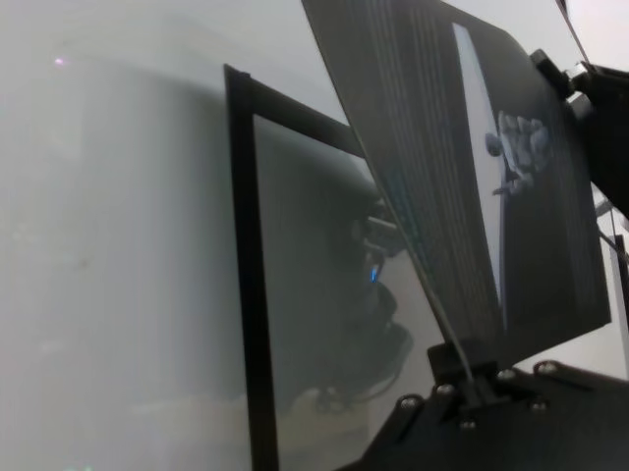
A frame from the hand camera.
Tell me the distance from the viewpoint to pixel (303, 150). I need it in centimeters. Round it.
28
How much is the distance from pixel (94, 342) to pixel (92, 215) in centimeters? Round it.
4
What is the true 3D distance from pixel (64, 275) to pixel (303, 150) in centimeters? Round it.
13
